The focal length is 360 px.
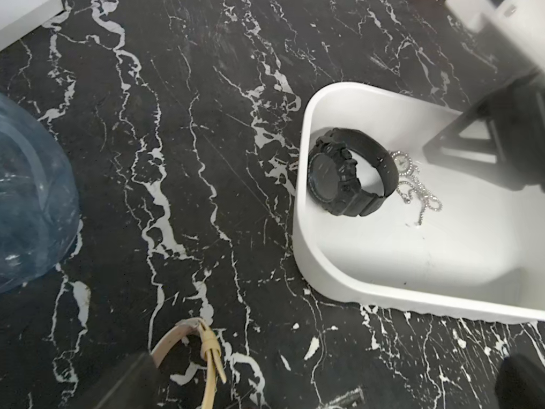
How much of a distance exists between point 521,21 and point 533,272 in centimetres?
21.3

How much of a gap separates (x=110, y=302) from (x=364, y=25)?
0.386 metres

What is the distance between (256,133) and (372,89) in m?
0.108

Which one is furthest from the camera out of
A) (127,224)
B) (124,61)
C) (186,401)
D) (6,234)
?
(124,61)

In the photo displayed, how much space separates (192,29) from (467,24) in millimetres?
266

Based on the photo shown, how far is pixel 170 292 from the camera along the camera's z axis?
25.6 cm

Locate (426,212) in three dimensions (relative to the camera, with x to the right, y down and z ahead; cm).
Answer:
(14.3, 0.7, 31.6)

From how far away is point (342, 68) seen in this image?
38.3cm

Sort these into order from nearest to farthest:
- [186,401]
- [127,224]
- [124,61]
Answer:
[186,401]
[127,224]
[124,61]

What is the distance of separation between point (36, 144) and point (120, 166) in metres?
0.093

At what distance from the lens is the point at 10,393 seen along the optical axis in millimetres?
223

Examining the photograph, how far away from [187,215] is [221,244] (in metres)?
0.032

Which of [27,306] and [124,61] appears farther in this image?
[124,61]

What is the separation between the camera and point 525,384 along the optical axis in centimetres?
8.0

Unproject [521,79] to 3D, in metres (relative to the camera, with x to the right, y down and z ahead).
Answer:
(0.157, -0.074, 0.200)

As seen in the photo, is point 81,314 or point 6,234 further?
point 81,314

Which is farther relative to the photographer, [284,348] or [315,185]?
[315,185]

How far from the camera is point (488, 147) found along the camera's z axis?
0.237 meters

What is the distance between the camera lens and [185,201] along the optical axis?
286 mm

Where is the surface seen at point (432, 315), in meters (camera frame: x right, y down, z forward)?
(0.128, 0.083, 0.278)

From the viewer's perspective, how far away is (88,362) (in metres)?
0.234

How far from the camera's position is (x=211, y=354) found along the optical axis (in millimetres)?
224

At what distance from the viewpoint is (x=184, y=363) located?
9.46 inches
